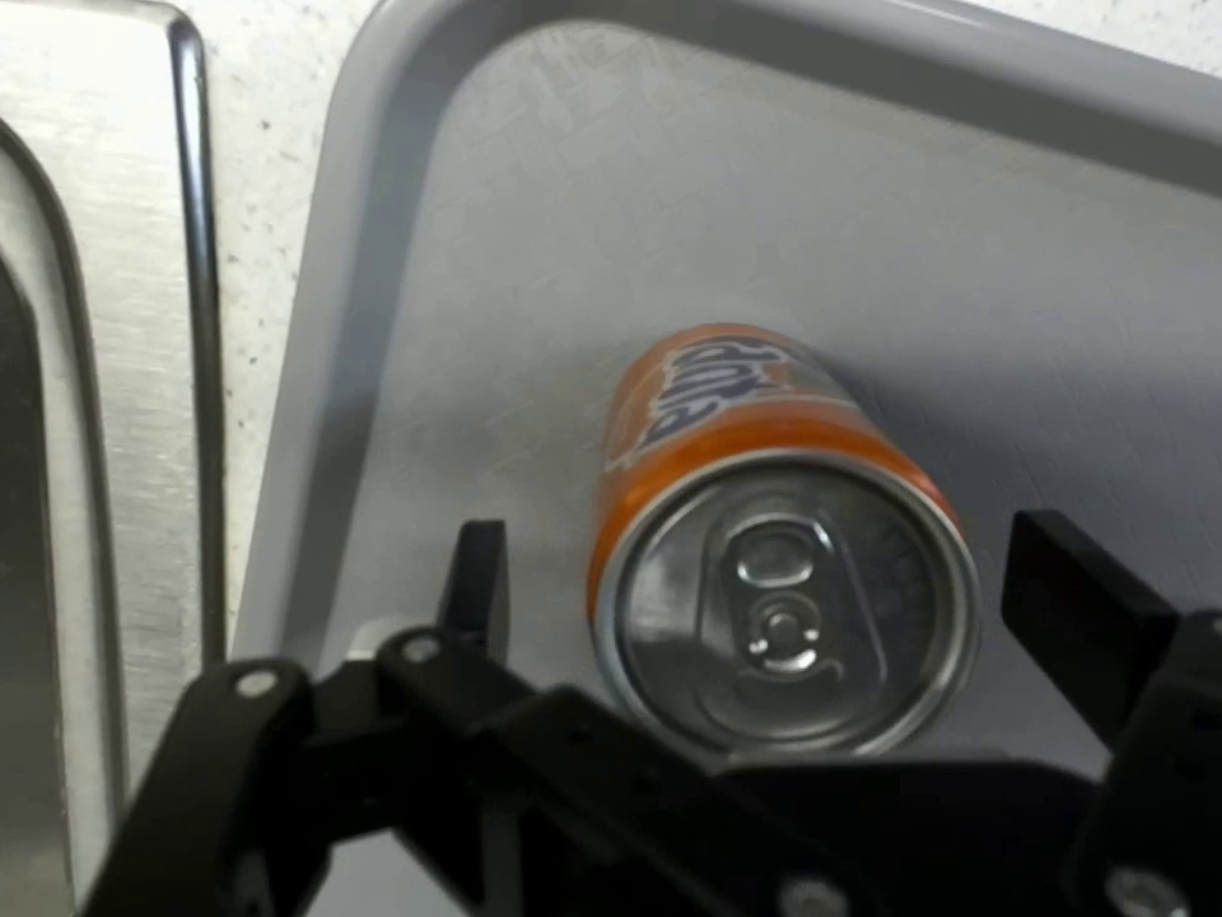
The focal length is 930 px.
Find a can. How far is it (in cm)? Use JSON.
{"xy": [786, 606], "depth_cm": 14.6}
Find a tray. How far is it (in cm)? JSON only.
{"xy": [1058, 231], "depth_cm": 21.1}
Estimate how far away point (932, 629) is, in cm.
14.6
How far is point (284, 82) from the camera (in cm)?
21.1
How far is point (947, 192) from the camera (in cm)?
21.0
